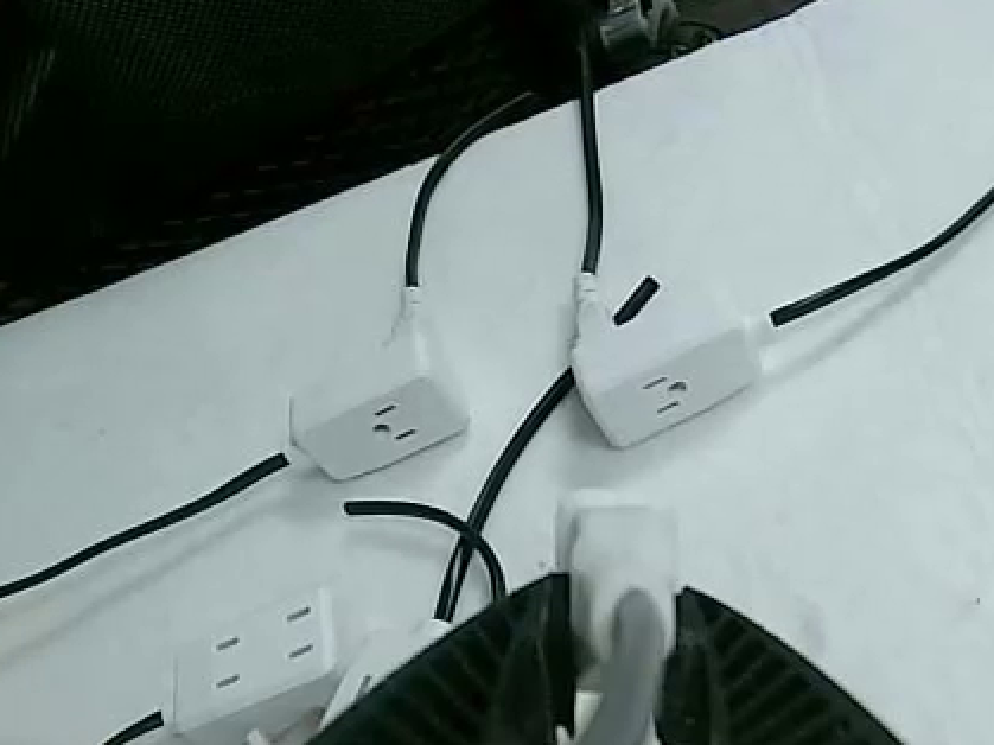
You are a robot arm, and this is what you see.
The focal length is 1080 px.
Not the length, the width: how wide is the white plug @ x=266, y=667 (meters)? 0.033 m
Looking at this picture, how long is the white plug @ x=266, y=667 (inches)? 1.9 in
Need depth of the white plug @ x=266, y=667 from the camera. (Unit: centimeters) 28.3 cm
